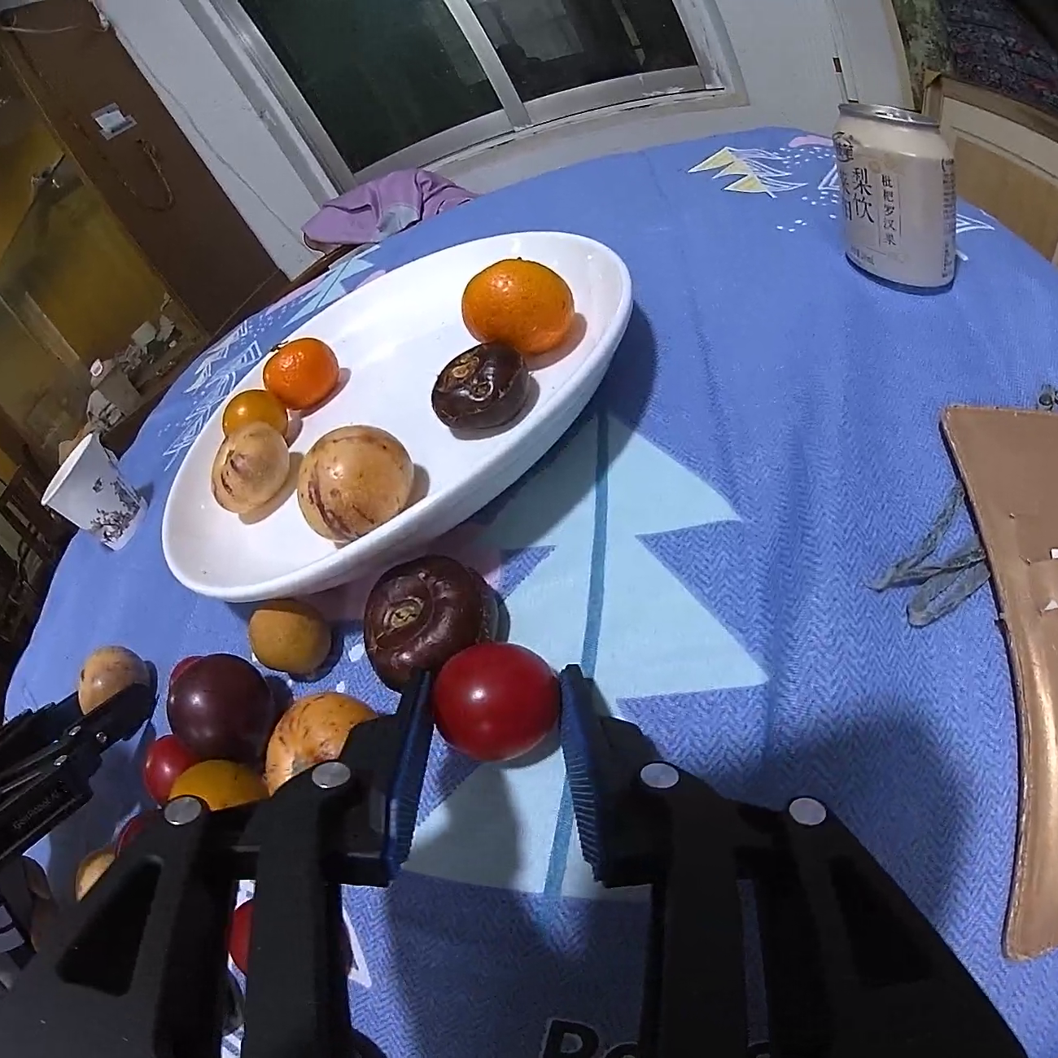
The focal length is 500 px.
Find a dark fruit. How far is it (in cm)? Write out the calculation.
Pixel: (428, 608)
Endpoints: (365, 646), (483, 578)
Apparent size = √((483 - 365)² + (646 - 578)²) = 136 px
Physical size ≈ 4.0 cm
Distance from the camera = focal length · physical size / apparent size = 500 · 4.0 / 136 = 14.7 cm
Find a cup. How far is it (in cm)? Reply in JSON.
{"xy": [89, 490], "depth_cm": 29.5}
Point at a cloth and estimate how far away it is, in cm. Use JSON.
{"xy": [695, 545], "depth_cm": 13.7}
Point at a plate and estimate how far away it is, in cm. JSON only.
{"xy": [396, 328], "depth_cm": 29.2}
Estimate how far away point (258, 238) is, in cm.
114.8
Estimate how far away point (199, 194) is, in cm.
91.3
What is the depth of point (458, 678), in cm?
11.1
